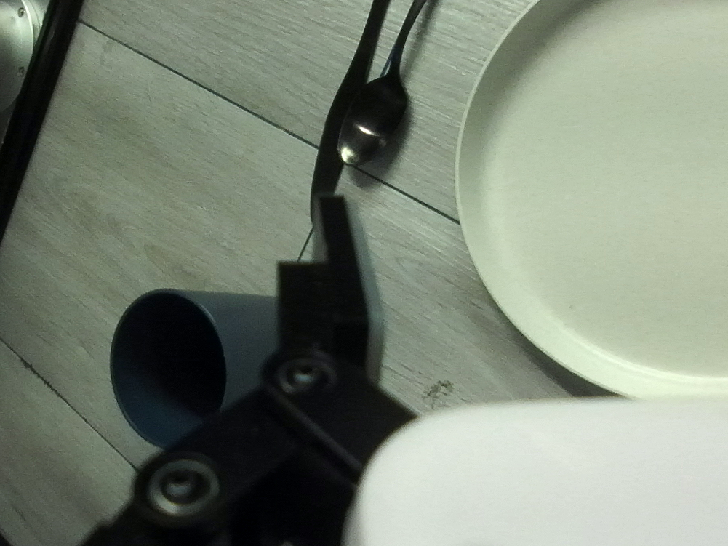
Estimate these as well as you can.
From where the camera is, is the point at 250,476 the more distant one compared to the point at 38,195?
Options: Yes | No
No
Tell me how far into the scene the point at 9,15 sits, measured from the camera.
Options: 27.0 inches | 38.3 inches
27.0 inches
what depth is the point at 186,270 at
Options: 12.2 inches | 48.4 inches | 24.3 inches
24.3 inches
